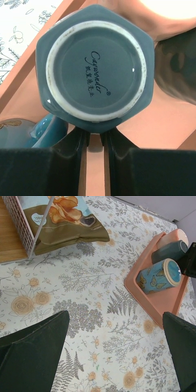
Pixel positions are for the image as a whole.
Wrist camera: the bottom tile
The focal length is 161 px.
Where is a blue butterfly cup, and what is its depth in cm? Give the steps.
Pixel: (158, 275)
Edges: (138, 286), (179, 268)
Size in pixels = √((179 − 138)² + (286 − 268)²) = 45 px
Real size ≈ 12.9 cm
Depth = focal length × real size / size in pixels = 161 × 12.9 / 45 = 46.2 cm
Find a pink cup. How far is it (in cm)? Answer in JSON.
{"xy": [178, 237], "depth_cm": 57.2}
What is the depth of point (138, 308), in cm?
51.8
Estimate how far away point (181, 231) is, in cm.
59.3
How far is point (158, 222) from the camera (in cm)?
72.6
